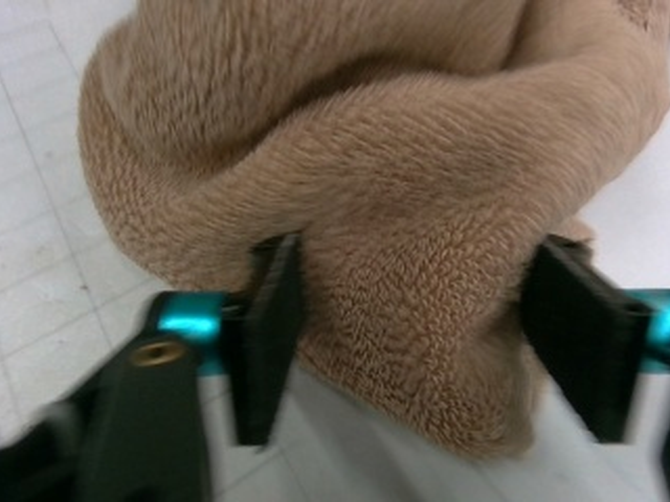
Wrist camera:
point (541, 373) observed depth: 9cm
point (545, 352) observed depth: 8cm
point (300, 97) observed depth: 8cm
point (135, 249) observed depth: 10cm
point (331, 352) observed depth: 9cm
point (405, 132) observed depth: 7cm
